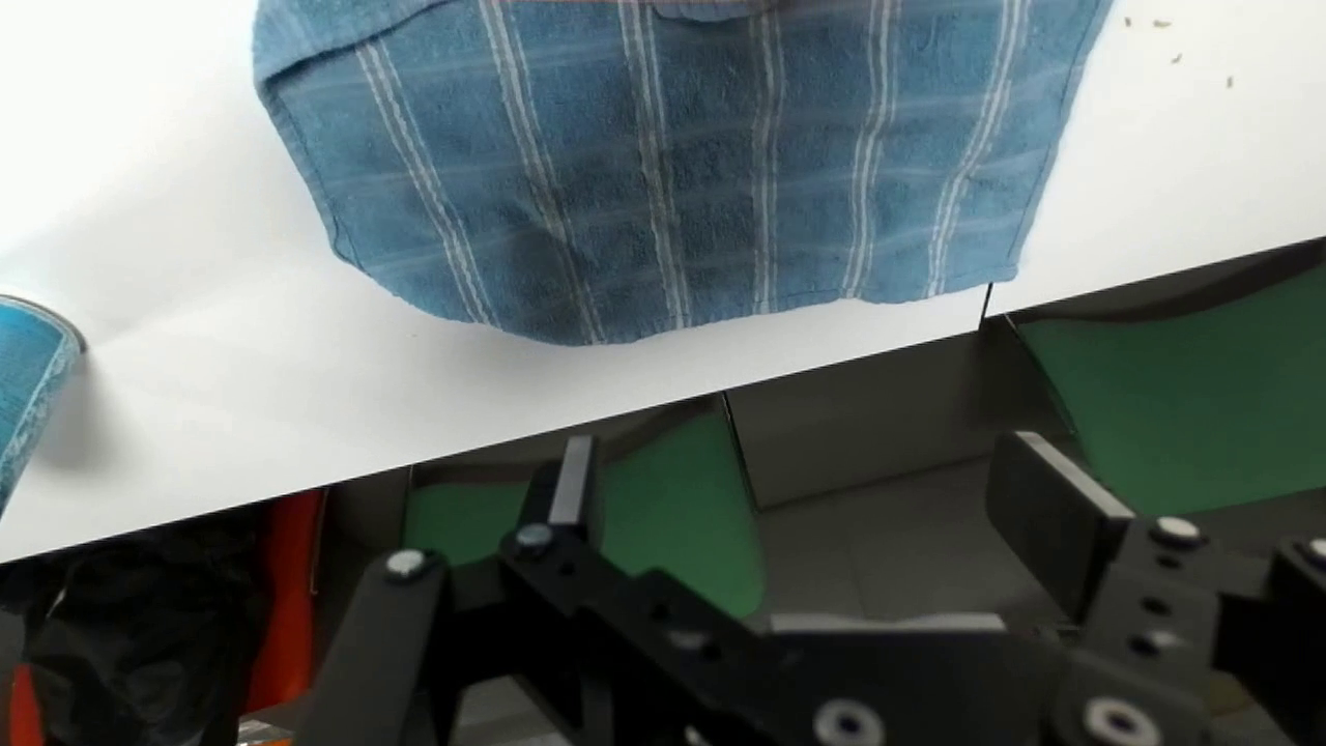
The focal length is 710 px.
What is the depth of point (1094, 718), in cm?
6.9
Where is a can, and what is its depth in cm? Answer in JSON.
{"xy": [38, 338], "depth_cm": 38.0}
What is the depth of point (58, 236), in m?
0.36
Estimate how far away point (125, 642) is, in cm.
75.5
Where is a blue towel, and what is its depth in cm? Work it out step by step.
Pixel: (609, 172)
Opposite edges: (301, 172), (1047, 172)
Size in pixels = 1047 - 301 = 746 px
Real size ≈ 40.3 cm
Distance = focal length * real size / size in pixels = 710 * 40.3 / 746 = 38.4 cm
